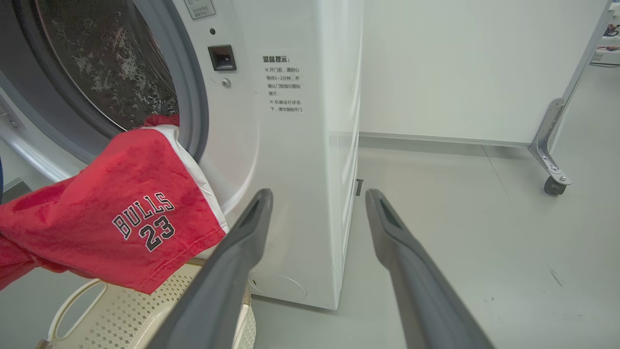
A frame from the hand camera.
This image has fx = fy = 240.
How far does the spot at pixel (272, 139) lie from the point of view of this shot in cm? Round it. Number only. 24
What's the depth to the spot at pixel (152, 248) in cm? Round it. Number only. 27
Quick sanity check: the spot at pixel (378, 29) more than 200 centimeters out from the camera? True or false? False.
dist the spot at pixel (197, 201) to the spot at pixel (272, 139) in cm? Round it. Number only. 14
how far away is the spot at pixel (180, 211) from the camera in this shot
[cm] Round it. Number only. 29
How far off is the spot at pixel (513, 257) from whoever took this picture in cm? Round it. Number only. 54
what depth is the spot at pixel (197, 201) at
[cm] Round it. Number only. 30
